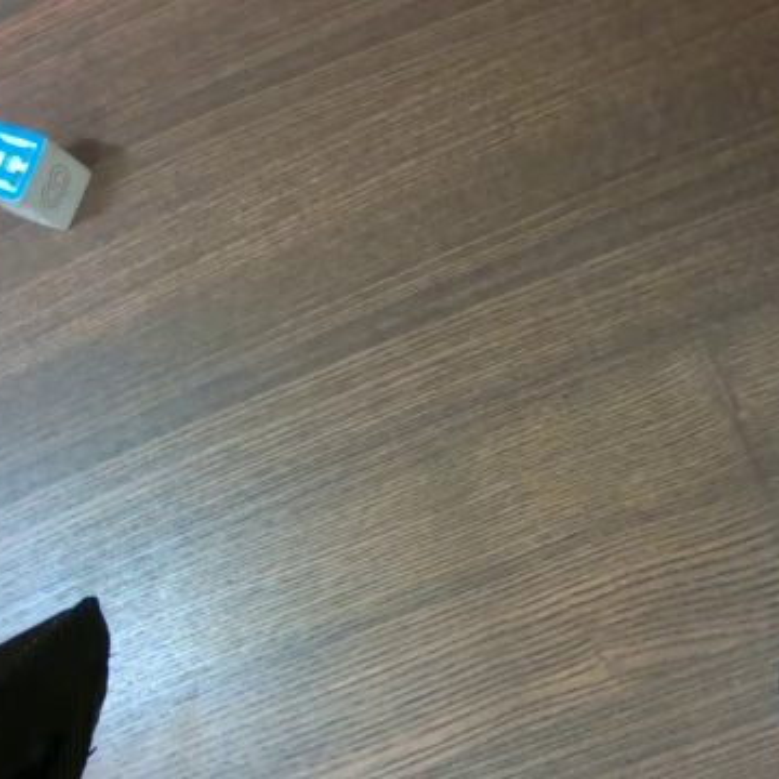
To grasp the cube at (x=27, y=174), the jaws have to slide left.
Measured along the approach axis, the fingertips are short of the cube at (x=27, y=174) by 0.22 metres.
